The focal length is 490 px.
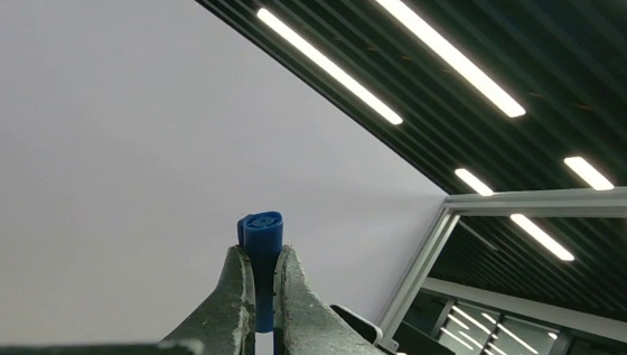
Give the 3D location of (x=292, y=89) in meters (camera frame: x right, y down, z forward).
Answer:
(-0.041, -0.162, 0.899)

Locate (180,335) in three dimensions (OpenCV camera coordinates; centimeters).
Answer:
(-2.2, 2.6, 7.8)

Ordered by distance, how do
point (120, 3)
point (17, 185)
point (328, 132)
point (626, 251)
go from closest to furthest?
point (17, 185)
point (120, 3)
point (328, 132)
point (626, 251)

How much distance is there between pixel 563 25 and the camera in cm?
198.7

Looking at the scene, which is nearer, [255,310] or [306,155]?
[255,310]

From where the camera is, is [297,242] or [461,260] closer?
[297,242]

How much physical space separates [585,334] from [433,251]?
157.39 inches

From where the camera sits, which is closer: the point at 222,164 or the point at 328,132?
the point at 222,164

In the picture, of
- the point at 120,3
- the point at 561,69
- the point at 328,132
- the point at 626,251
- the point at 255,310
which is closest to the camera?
the point at 255,310

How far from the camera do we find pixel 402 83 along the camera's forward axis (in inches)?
114.25

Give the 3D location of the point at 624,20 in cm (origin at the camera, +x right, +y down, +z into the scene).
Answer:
(110.0, -55.7, 184.3)

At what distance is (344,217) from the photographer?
3.013 feet

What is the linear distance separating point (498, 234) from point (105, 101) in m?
3.76

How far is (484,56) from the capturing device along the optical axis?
237.1 cm

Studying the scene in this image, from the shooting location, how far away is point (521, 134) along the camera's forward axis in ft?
9.03

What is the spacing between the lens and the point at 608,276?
364.4cm

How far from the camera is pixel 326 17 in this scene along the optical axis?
2727 mm

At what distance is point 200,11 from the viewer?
84.6cm

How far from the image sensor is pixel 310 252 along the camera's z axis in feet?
2.92

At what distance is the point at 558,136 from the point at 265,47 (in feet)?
6.12

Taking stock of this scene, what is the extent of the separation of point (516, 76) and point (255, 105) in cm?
186.7

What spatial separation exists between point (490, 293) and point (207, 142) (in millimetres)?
4762

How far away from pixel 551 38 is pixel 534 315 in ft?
10.39
